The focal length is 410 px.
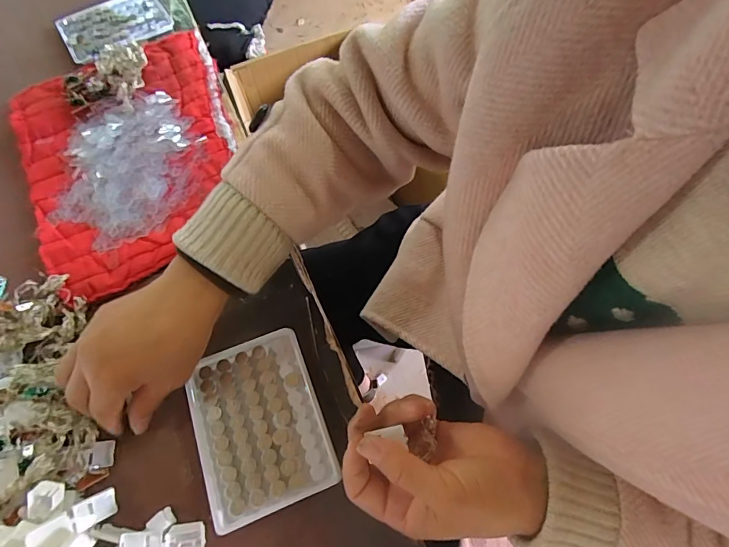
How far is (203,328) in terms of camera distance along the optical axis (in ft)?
0.992

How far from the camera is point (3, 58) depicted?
53.6 centimetres

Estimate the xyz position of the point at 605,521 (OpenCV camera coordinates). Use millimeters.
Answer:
(148, 152, 254)

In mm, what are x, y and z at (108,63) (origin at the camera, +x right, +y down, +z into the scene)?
(-285, -236, 461)

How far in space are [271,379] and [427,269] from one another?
206 mm

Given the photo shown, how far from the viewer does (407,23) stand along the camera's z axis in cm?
28.2

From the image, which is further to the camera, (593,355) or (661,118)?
(593,355)

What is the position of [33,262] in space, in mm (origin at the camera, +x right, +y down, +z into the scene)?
(-317, -11, 402)

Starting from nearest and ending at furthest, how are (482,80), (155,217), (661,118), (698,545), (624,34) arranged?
(661,118)
(624,34)
(482,80)
(698,545)
(155,217)

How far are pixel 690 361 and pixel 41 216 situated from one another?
54.1cm

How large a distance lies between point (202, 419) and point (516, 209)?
11.28 inches

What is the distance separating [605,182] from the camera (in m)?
0.173

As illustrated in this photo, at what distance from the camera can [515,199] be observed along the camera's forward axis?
215 mm

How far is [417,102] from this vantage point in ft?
0.911

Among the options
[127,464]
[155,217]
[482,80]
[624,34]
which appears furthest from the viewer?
[155,217]

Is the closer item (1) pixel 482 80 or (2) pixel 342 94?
(1) pixel 482 80

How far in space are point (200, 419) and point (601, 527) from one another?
0.961 feet

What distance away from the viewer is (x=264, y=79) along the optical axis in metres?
0.861

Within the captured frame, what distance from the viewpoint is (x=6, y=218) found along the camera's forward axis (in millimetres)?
430

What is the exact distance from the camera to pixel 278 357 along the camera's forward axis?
35.4cm

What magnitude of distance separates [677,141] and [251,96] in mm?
876

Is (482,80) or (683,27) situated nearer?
(683,27)

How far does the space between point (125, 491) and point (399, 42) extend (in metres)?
0.393
